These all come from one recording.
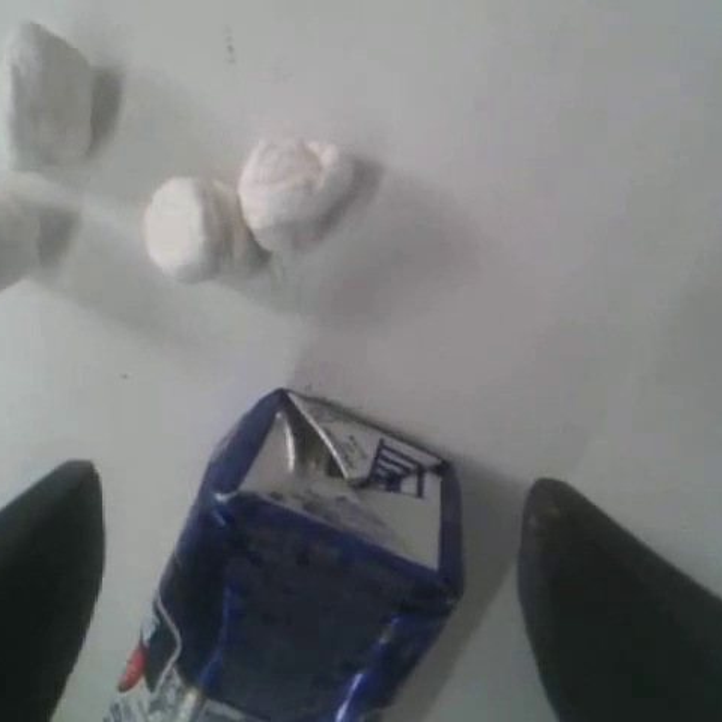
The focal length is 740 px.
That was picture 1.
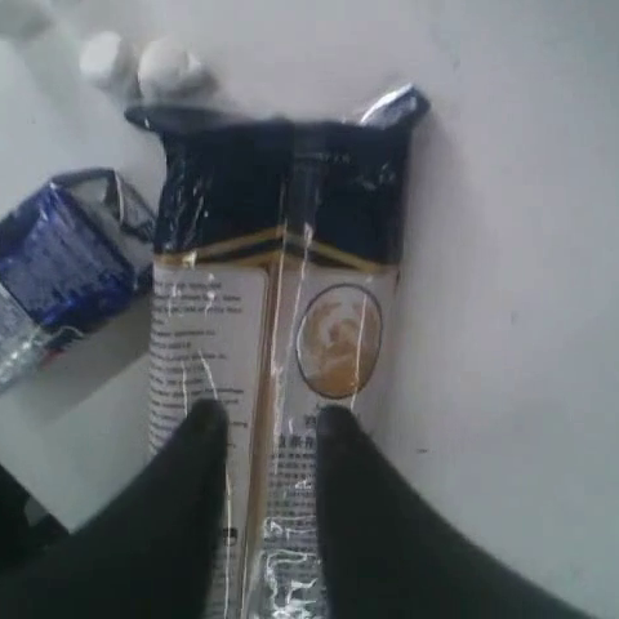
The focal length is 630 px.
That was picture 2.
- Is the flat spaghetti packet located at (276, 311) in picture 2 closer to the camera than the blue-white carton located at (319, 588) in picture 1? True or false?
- false
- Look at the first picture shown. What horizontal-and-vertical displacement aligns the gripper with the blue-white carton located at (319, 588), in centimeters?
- right by 0.1 cm, down by 0.8 cm
